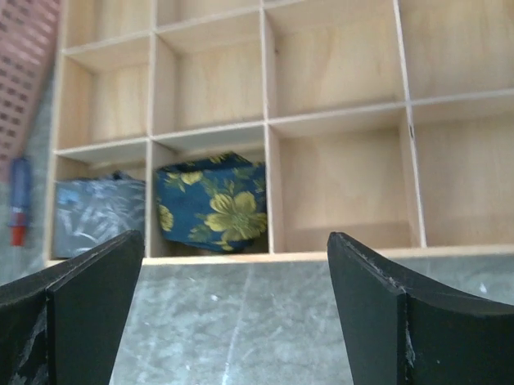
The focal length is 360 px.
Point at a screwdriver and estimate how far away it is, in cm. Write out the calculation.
Pixel: (21, 172)
Edge pixels: (19, 267), (21, 157)
Apparent size = √((21 - 19)² + (267 - 157)²) = 110 px
Real size ≈ 12.8 cm
Depth = focal length · real size / apparent size = 360 · 12.8 / 110 = 41.9 cm
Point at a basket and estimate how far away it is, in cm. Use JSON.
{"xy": [14, 52], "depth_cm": 39.0}
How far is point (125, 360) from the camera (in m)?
0.35
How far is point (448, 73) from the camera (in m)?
0.30
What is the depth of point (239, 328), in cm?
32.1
